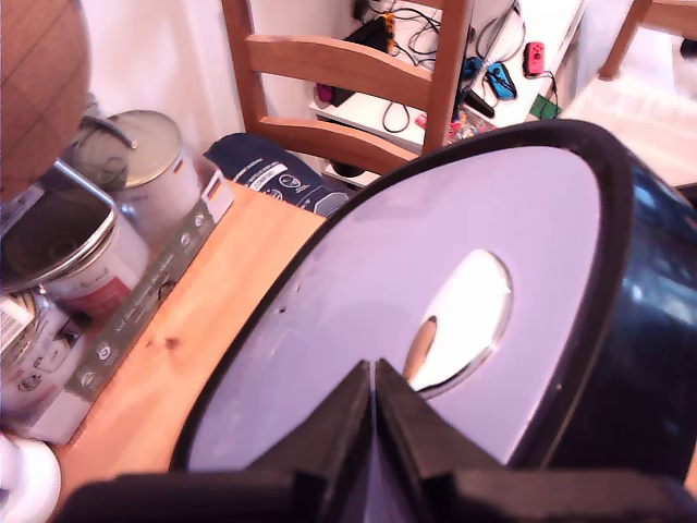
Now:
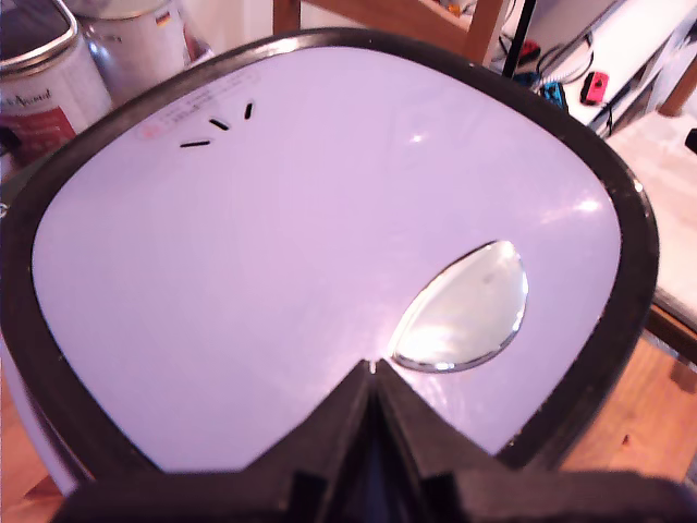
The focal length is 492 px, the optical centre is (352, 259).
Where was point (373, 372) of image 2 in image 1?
on the gripper
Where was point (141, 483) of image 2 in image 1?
on the gripper
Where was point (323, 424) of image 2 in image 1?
on the gripper
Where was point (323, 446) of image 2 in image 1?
on the gripper
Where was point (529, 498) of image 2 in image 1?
on the gripper
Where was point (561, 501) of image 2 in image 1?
on the gripper
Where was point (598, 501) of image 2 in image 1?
on the gripper
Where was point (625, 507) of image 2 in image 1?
on the gripper
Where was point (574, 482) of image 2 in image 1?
on the gripper
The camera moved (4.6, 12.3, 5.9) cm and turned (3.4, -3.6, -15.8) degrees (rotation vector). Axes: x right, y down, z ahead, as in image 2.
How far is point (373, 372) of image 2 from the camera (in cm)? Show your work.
Match in image 1: it moves with the camera, so can't triangulate
Estimated depth ≈ 12.1 cm
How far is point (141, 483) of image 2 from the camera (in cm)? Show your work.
Match in image 1: it moves with the camera, so can't triangulate
Estimated depth ≈ 5.8 cm
